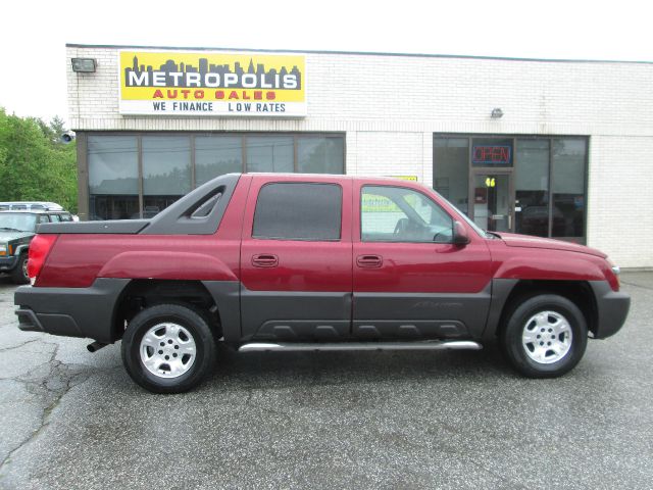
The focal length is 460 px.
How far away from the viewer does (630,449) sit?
2.96 m

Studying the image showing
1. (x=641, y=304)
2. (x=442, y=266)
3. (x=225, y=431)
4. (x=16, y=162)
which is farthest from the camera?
(x=16, y=162)

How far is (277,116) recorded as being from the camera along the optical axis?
32.0ft

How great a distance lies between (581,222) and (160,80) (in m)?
9.76

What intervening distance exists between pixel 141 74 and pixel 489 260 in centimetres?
825

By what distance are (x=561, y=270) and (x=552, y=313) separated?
399 millimetres

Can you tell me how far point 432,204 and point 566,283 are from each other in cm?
145

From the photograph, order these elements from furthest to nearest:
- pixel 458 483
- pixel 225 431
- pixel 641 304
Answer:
1. pixel 641 304
2. pixel 225 431
3. pixel 458 483

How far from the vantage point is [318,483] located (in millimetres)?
2617

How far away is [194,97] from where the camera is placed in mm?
9453

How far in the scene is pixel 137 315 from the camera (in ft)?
12.5

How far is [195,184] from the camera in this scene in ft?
32.5

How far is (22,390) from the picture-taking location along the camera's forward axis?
13.0ft

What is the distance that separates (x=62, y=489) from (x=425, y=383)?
2.80m

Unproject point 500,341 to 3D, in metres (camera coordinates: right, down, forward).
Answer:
(1.56, 0.87, 4.18)

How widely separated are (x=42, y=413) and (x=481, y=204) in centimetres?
923

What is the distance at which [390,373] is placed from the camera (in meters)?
4.37

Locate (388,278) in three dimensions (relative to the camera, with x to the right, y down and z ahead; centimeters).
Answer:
(51, 28, 387)

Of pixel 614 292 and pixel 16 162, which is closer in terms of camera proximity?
pixel 614 292

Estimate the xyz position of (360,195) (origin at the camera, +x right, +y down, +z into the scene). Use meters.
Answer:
(0.30, -0.43, 4.04)

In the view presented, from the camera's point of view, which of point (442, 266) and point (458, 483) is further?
point (442, 266)

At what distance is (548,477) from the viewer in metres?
2.68

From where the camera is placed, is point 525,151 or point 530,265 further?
point 525,151
